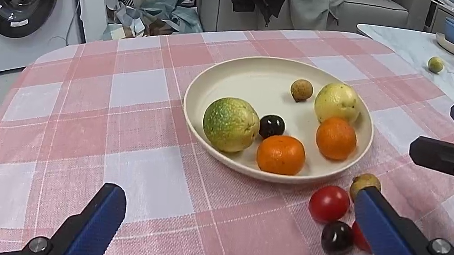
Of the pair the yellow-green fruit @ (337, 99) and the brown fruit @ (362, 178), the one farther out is the yellow-green fruit.
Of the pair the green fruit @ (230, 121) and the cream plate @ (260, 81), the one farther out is the cream plate.
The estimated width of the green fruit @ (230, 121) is 2 in.
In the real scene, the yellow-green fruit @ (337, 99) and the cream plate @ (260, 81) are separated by 4 in, point to point.
